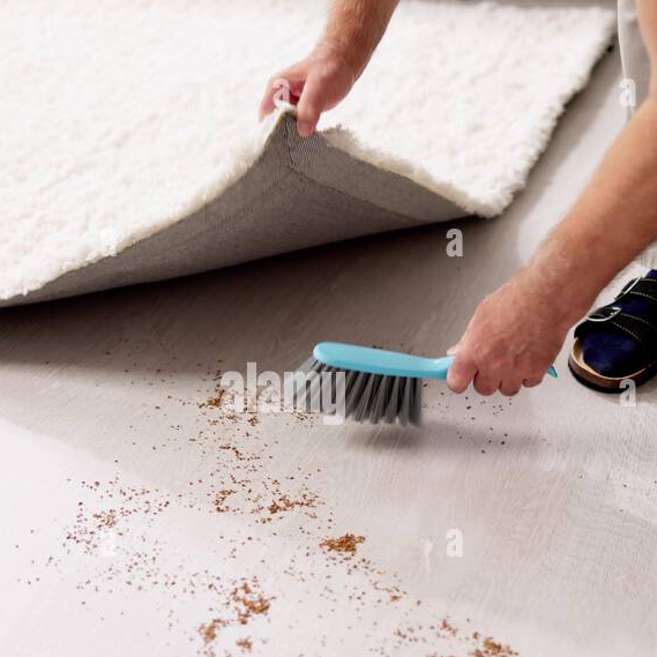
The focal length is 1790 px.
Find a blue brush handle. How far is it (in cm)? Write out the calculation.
Location: (383, 360)
Opposite edges: (314, 351), (558, 375)
Size in pixels = sqrt((558 - 314)**2 + (375 - 351)**2) = 245 px
Real size ~ 26.5 cm
Distance from the camera = focal length * real size / size in pixels = 1790 * 26.5 / 245 = 193.6 cm
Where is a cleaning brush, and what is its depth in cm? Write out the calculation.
Location: (368, 381)
Opposite edges: (293, 381), (558, 375)
Size in pixels = sqrt((558 - 293)**2 + (381 - 375)**2) = 265 px
Real size ~ 29.3 cm
Distance from the camera = focal length * real size / size in pixels = 1790 * 29.3 / 265 = 197.9 cm
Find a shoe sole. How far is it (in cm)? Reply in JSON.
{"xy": [637, 375], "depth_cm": 208.1}
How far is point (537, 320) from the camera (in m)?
1.832
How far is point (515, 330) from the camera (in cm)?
184.2
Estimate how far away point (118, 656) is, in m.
1.727
